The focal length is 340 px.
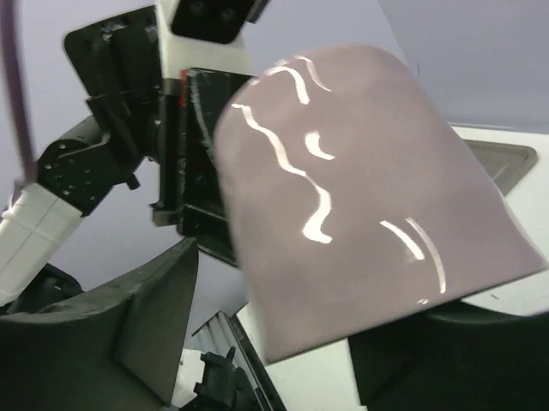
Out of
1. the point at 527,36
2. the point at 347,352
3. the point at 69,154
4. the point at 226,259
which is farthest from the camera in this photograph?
the point at 527,36

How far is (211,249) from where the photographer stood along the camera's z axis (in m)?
0.183

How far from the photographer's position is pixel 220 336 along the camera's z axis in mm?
738

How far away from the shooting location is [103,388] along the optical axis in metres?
0.068

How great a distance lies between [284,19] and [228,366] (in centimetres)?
65.0

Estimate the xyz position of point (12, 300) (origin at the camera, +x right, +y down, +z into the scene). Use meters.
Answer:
(-0.285, 0.104, 0.361)

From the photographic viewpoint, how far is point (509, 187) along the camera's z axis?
58.5cm

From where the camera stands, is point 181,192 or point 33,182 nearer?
point 181,192

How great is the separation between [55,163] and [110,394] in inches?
9.38

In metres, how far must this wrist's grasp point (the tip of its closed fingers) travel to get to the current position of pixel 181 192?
0.066

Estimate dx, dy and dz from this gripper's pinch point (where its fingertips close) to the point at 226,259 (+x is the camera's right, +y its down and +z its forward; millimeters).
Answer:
(-22, 11, 27)

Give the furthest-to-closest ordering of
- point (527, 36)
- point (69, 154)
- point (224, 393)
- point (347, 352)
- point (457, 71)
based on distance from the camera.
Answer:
point (457, 71)
point (527, 36)
point (347, 352)
point (224, 393)
point (69, 154)

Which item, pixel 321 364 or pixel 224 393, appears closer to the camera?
pixel 224 393

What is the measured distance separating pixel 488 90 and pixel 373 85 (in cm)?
80.9

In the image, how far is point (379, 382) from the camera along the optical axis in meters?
0.092

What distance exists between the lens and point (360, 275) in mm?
71

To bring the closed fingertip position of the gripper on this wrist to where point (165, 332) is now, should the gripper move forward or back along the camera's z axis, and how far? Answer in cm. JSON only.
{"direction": "back", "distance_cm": 4.5}

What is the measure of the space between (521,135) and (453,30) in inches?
9.96

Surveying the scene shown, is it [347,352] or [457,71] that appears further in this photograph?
[457,71]

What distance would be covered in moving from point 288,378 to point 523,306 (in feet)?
1.192

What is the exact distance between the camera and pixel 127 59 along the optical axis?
0.727 feet

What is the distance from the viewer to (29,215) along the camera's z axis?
288 mm

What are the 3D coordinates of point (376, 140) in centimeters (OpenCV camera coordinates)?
(2.3, -1.5, 7.9)

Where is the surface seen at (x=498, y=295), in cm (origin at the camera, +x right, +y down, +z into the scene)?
(31.1, 12.9, 47.0)

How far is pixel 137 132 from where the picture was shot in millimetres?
245

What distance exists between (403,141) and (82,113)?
2.129 feet

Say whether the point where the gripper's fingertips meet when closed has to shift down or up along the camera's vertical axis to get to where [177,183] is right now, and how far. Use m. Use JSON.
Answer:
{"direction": "up", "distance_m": 0.030}
